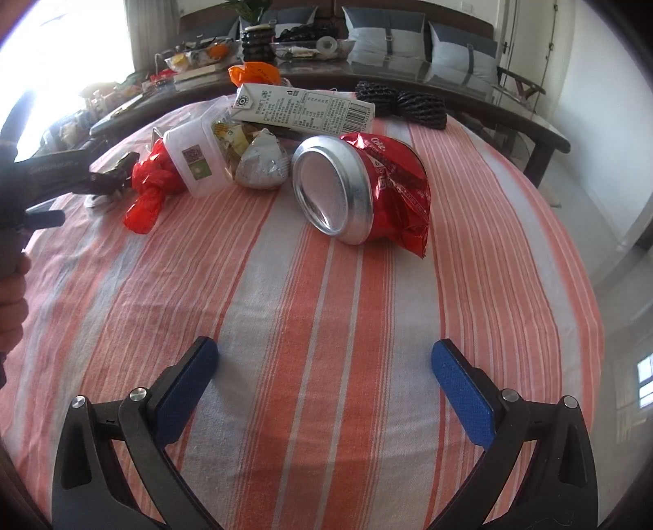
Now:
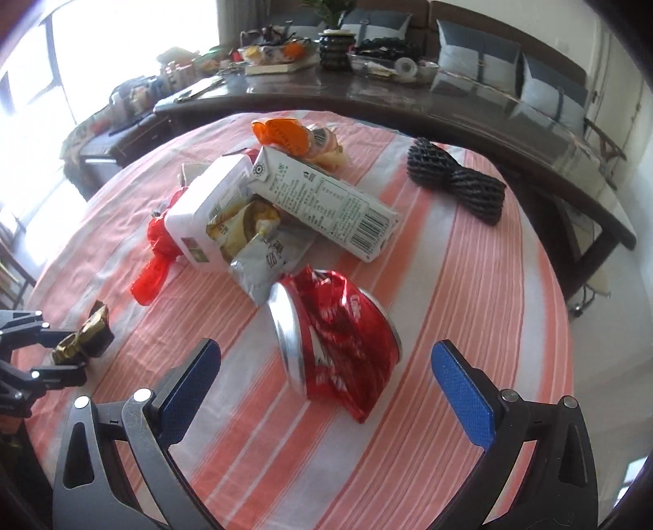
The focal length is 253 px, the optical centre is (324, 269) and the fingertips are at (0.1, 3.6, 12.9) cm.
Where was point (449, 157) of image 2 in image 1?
[390, 87]
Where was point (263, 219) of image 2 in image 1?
[257, 132]
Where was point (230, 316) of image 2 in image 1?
[243, 221]
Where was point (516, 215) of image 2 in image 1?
[457, 125]
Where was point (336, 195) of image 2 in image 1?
[321, 100]
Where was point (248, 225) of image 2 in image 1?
[246, 134]
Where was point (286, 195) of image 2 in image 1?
[274, 112]
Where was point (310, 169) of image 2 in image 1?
[292, 88]
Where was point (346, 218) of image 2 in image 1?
[334, 114]
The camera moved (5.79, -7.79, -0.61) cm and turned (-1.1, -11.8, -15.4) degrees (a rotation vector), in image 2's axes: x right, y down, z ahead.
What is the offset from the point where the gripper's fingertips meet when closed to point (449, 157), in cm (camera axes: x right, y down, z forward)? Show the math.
Same point in image 1: (390, 87)
Lens distortion: too large to triangulate
Estimated depth ~ 22.1 cm
Right of the camera ~ 13.2 cm
Down from the camera ~ -11.8 cm
From the fingertips = (right, down, depth) - fingertips = (13.2, -11.8, 22.1) - (0.1, 3.6, 12.9) = (13.1, -15.4, 9.2) cm
Between the fingers? no
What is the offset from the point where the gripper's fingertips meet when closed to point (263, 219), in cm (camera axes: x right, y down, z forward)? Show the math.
Same point in image 1: (257, 132)
Lens distortion: too large to triangulate
Estimated depth ~ 17.8 cm
Right of the camera ~ -4.4 cm
Down from the camera ~ -3.7 cm
From the fingertips = (right, down, depth) - fingertips = (-4.4, -3.7, 17.8) - (0.1, 3.6, 12.9) = (-4.5, -7.3, 4.9) cm
Between the fingers? no
